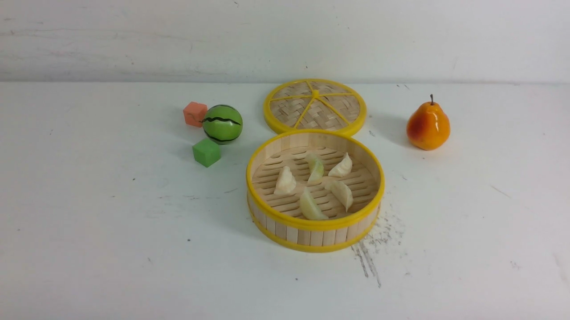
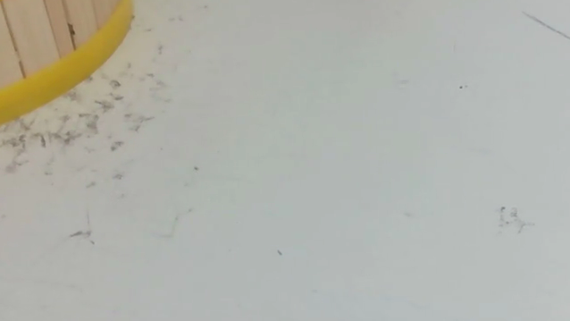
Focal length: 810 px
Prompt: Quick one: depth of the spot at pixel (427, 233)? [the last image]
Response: 30.2 cm

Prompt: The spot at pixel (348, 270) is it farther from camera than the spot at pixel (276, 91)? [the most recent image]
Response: no

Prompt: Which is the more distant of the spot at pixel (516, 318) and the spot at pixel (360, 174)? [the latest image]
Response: the spot at pixel (360, 174)

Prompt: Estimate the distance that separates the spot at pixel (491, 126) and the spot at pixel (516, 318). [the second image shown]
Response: 11.1 cm

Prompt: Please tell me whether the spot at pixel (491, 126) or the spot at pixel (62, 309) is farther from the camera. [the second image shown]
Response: the spot at pixel (491, 126)

